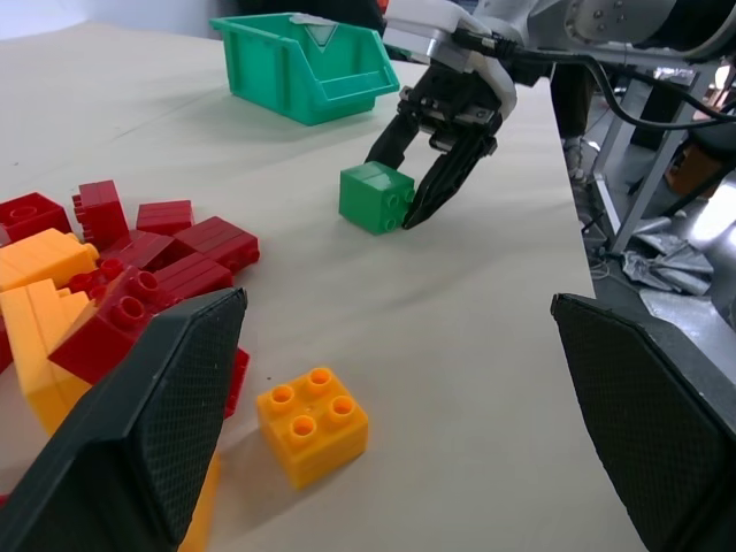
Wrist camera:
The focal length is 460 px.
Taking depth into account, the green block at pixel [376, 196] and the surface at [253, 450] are 16.7 centimeters apart.
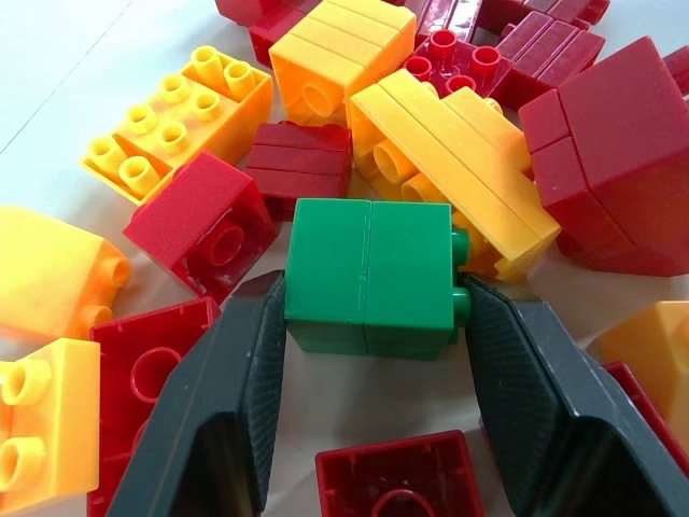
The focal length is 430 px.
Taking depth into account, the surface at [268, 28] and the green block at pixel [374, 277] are 11.4 centimeters apart.
